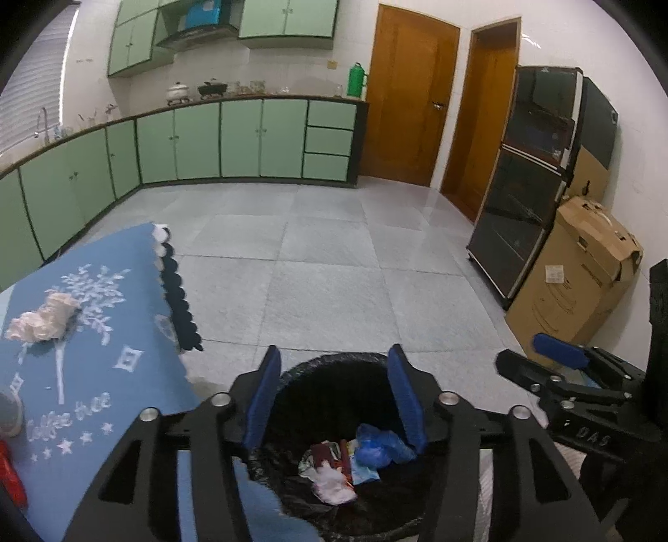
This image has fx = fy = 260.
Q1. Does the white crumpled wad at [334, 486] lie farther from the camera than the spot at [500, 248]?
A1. no

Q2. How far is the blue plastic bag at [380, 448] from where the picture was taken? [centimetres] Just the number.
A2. 43.9

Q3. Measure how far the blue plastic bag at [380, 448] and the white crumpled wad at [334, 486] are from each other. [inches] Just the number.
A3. 5.0

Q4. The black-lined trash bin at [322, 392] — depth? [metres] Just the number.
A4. 0.445

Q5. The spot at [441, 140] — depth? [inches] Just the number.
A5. 88.0

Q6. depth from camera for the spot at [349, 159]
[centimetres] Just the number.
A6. 190.2

